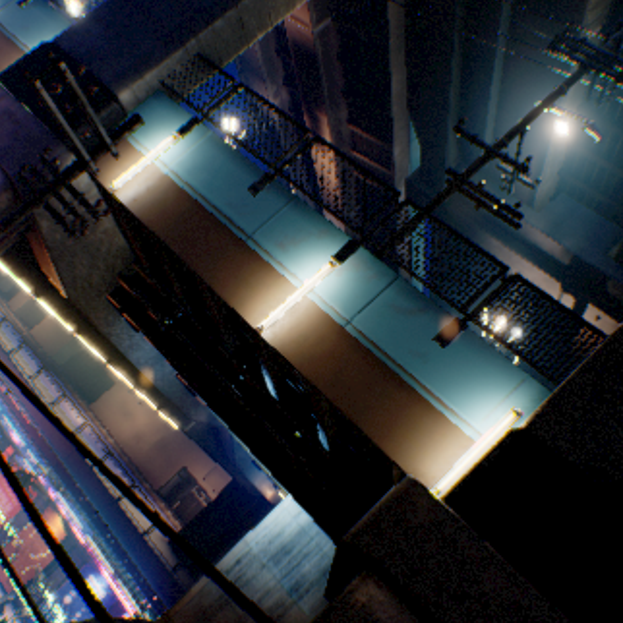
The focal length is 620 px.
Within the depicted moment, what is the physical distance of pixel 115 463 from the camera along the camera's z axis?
4732 centimetres

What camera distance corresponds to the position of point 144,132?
14.1m

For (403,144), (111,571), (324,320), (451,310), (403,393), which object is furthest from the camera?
(451,310)

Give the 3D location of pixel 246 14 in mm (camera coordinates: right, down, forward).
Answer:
(-1605, -7010, 15269)

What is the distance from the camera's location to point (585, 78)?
23439 mm

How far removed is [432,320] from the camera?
10.8m

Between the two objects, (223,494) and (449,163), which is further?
(223,494)

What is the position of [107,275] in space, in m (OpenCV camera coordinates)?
(-5.38, -0.88, 15.99)

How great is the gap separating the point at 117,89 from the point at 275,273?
6062 millimetres

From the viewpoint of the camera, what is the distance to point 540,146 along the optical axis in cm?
2542

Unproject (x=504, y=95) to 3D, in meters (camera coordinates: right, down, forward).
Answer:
(7.34, -8.21, 25.11)

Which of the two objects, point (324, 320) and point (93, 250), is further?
point (93, 250)

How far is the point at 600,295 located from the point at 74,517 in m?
24.1

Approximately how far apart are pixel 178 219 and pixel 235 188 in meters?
1.32

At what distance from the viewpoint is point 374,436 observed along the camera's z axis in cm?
1002

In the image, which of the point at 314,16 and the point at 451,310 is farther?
the point at 451,310

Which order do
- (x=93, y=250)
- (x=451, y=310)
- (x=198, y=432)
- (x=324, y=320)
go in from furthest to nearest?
1. (x=451, y=310)
2. (x=198, y=432)
3. (x=93, y=250)
4. (x=324, y=320)

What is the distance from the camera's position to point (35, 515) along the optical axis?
2.47m

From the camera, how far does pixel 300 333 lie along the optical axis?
36.5 feet

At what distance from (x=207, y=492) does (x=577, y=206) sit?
37481 mm

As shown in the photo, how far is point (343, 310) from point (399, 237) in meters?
1.75

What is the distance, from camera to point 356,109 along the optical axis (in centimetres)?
3467

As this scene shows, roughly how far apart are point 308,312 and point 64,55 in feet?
29.7
